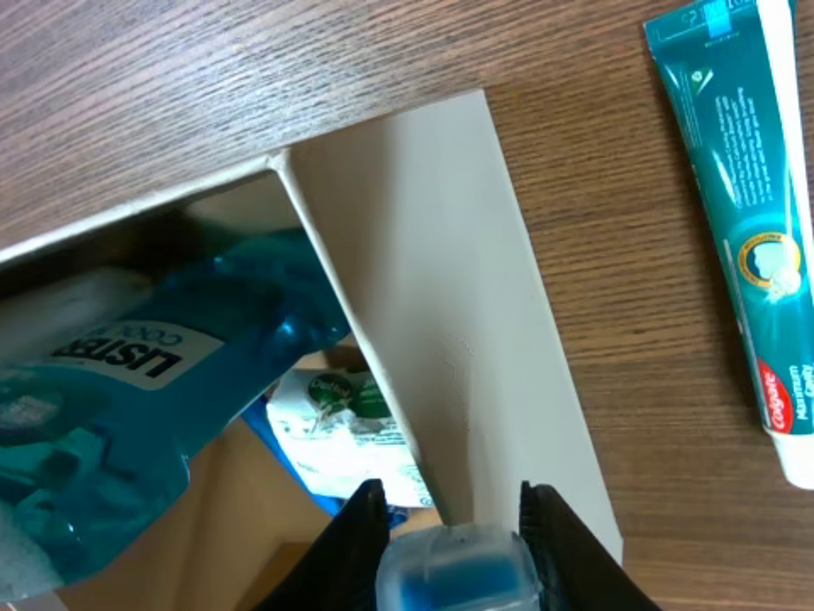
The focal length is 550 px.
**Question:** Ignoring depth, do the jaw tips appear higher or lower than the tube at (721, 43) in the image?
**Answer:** Lower.

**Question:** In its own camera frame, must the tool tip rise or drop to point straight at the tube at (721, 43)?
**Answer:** Up.

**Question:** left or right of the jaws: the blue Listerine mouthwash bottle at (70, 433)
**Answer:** Left.

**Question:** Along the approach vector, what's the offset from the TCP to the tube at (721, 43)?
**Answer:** About 8.2 cm.

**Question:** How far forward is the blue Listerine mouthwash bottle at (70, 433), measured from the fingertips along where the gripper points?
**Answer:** About 1.4 cm.

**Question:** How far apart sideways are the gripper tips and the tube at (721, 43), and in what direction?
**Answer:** Right by 6.3 cm.

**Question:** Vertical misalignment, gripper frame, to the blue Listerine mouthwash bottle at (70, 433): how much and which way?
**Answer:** Up by 0.4 cm.

